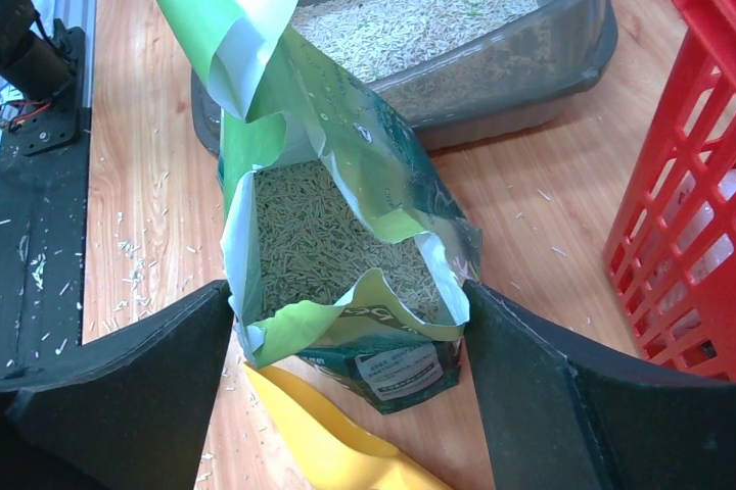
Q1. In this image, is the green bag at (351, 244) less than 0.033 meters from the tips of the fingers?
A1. Yes

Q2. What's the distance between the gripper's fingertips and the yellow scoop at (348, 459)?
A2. 16 centimeters

